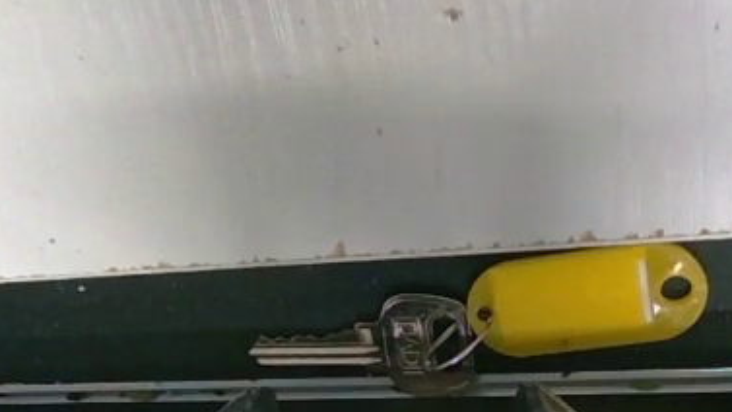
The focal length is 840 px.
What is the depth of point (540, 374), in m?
0.167
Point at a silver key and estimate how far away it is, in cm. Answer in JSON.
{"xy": [408, 343], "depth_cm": 16.9}
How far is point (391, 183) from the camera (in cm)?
14.9
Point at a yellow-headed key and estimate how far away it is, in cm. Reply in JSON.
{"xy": [597, 298], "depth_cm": 15.2}
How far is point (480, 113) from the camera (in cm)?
14.0
